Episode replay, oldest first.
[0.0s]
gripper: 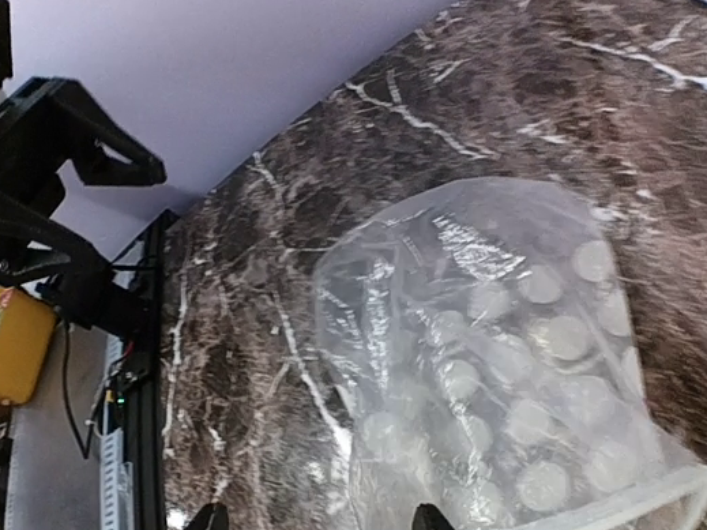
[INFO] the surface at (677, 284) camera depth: 245 millimetres.
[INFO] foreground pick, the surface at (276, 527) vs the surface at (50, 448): The surface at (276, 527).
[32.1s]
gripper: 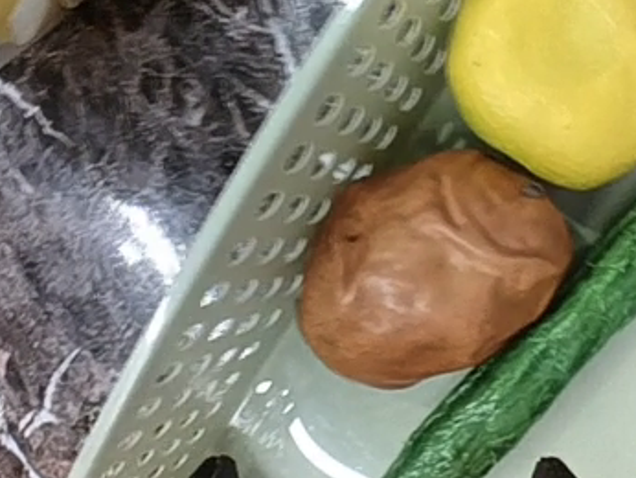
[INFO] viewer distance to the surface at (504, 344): 184 millimetres.
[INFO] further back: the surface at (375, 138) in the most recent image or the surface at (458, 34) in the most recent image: The surface at (375, 138) in the most recent image.
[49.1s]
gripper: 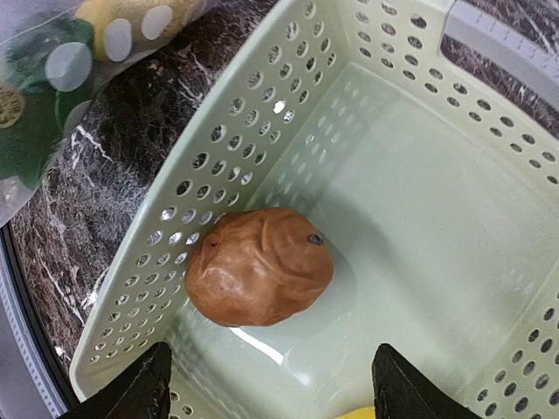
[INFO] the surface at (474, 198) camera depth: 148 millimetres.
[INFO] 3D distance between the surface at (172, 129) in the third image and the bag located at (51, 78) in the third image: 111 millimetres.
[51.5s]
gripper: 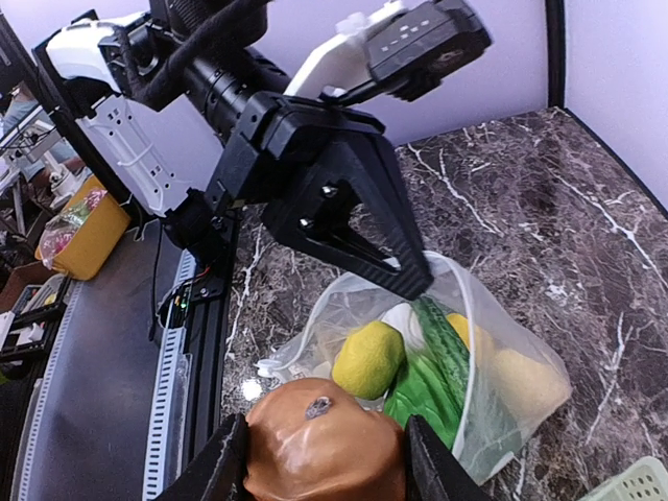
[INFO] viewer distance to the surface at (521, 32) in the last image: 545 millimetres.
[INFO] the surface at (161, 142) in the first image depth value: 626 millimetres.
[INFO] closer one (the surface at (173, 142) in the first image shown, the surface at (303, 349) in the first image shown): The surface at (303, 349) in the first image shown.
